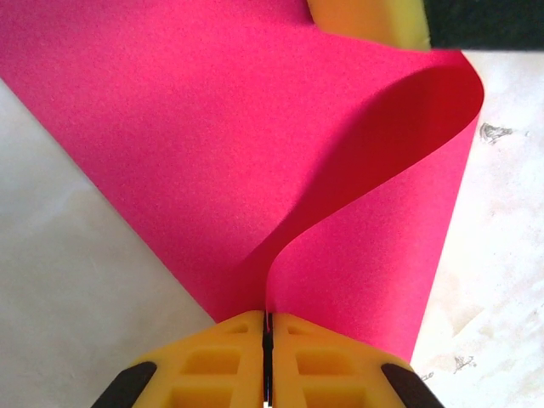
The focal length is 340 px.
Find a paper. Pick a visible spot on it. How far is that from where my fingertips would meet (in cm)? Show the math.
Where the fingertips would meet: pixel (269, 328), depth ≈ 9.4 cm
Paper: pixel (231, 125), depth ≈ 8.1 cm
Ahead = object depth − fingertip depth = 8.1 − 9.4 = -1.3 cm
Right of the fingertips ≈ -0.9 cm
Down from the fingertips ≈ -5.4 cm
Straight-line distance = √(ahead² + right² + down²) = √((-1.3)² + (-0.9)² + (-5.4)²) = 5.6 cm
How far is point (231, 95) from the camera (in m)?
0.08
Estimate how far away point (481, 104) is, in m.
0.10
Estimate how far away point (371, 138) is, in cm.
9.2
